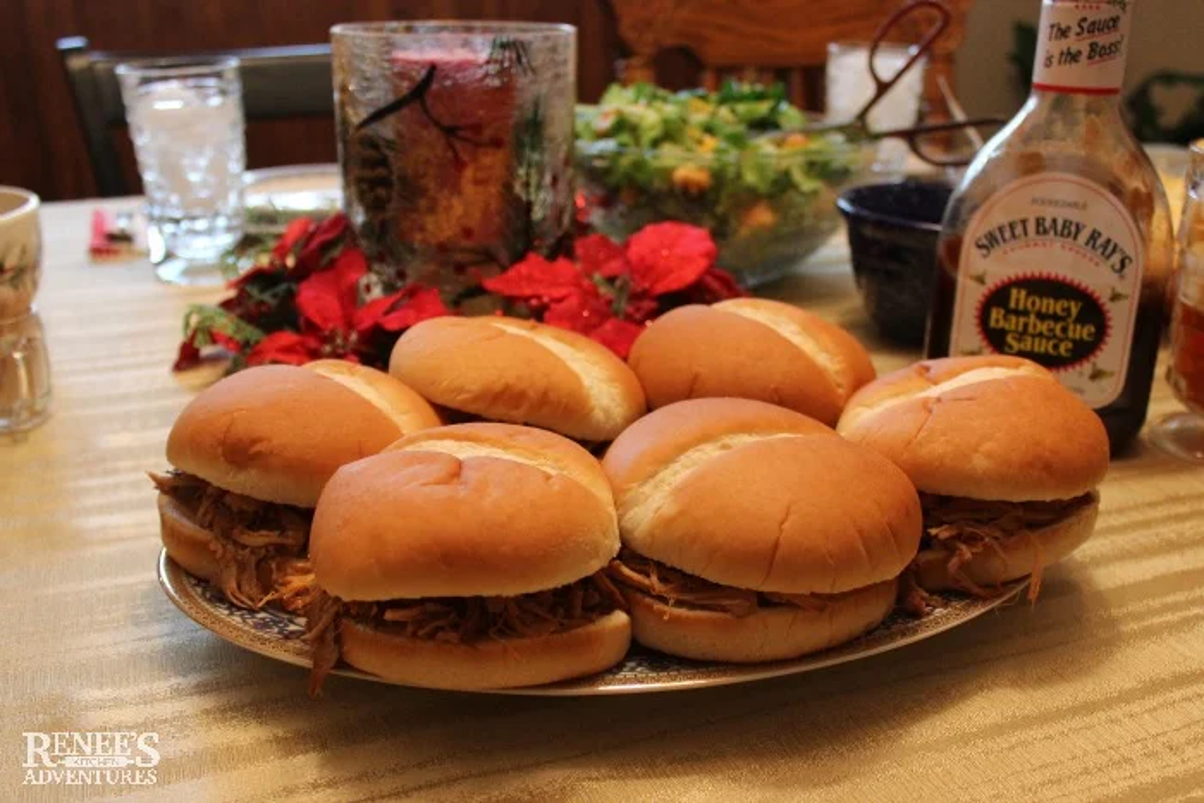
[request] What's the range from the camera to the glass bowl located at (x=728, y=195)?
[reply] approx. 97.4 centimetres
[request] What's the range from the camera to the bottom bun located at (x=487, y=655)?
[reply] approx. 54.2 centimetres
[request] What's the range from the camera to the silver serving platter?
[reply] approx. 55.5 centimetres
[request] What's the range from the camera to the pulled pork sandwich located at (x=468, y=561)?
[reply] approx. 53.4 centimetres
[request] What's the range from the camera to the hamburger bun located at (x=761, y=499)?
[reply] approx. 56.2 centimetres
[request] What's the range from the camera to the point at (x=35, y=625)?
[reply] approx. 62.5 centimetres
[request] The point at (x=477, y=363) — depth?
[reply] approx. 66.4 centimetres
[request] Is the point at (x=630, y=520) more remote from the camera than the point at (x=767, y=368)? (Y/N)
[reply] N
